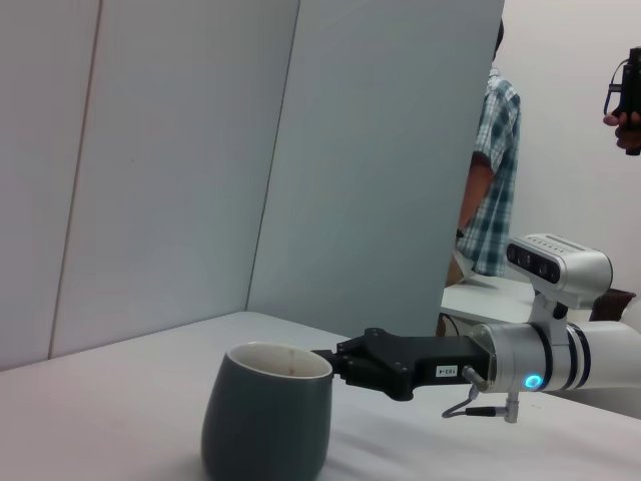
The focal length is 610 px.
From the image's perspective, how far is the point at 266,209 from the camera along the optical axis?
0.977 m

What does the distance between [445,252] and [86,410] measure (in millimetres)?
755

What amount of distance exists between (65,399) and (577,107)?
2.215 meters

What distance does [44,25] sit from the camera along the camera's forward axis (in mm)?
530

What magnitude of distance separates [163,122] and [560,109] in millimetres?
1983

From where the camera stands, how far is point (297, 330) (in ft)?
3.007

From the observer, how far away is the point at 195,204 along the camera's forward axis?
791 mm

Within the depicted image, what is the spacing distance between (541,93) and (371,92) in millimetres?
1555

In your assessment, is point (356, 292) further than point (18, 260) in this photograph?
Yes

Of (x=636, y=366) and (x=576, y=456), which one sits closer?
(x=636, y=366)

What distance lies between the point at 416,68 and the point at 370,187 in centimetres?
21.6

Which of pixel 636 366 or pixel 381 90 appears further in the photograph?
pixel 381 90

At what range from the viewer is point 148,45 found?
25.62 inches

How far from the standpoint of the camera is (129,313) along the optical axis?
0.718m

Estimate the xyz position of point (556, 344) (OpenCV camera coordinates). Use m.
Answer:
(0.208, 0.087, 0.528)

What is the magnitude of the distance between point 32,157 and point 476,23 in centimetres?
80.8

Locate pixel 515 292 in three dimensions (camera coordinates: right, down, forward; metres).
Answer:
(0.745, 0.181, 2.268)

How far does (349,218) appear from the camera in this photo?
1.034 m

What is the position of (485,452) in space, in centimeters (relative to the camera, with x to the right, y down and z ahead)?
(15.9, 19.5, 57.3)

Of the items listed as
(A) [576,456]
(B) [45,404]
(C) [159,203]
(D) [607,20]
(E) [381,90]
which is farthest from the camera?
(D) [607,20]

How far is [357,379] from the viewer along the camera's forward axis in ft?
1.675

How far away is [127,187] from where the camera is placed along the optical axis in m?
0.666

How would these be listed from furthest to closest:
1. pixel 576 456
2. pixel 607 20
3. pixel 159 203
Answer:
1. pixel 607 20
2. pixel 159 203
3. pixel 576 456
